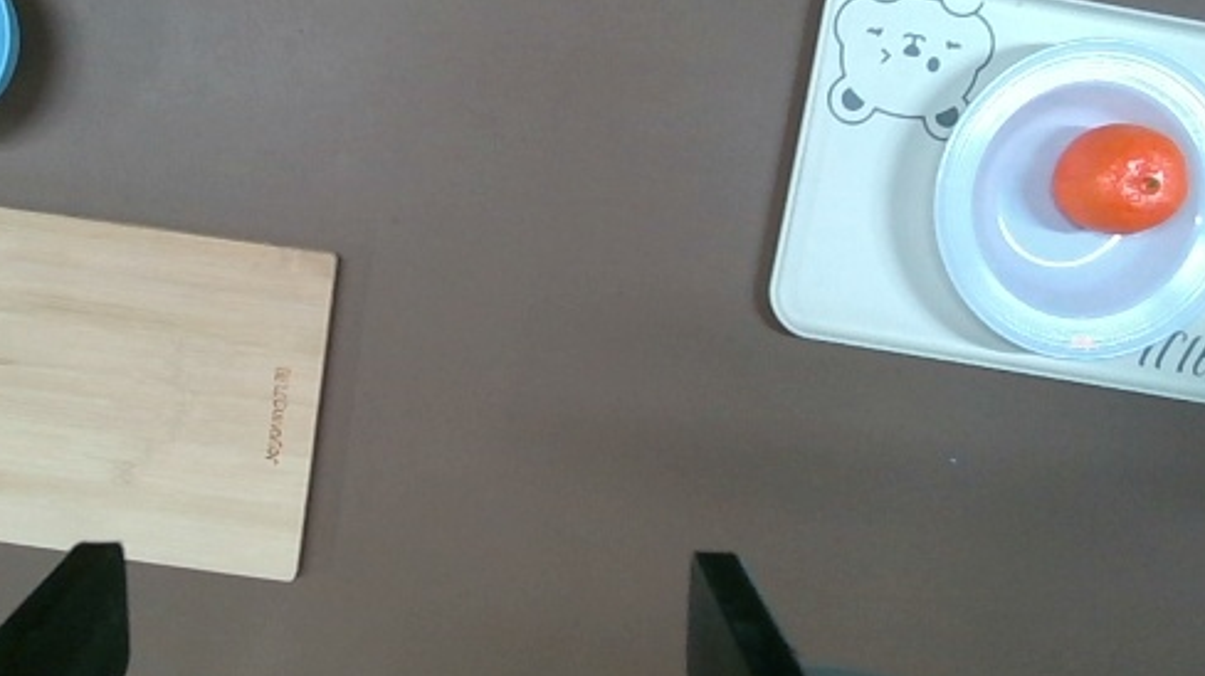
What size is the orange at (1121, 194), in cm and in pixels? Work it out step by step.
Actual span ≈ 7.3 cm
Opposite edges: (1121, 124), (1121, 233)
Span in the image = 233 − 124 = 109 px
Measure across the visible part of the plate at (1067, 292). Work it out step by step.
Actual span ≈ 22.5 cm
Opposite edges: (1088, 40), (1088, 356)
Span in the image = 356 − 40 = 316 px
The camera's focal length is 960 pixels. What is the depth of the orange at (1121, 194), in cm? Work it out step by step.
Depth = focal length × actual span / span in the image = 960 × 7.3 / 109 = 64.3 cm
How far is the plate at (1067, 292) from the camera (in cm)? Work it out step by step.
Depth = focal length × actual span / span in the image = 960 × 22.5 / 316 = 68.4 cm
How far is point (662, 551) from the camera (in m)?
0.70
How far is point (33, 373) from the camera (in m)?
0.67
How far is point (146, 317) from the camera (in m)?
0.67
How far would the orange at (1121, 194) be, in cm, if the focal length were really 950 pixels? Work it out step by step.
Depth = focal length × actual span / span in the image = 950 × 7.3 / 109 = 63.6 cm
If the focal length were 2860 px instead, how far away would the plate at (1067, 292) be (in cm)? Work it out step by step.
Depth = focal length × actual span / span in the image = 2860 × 22.5 / 316 = 203.6 cm
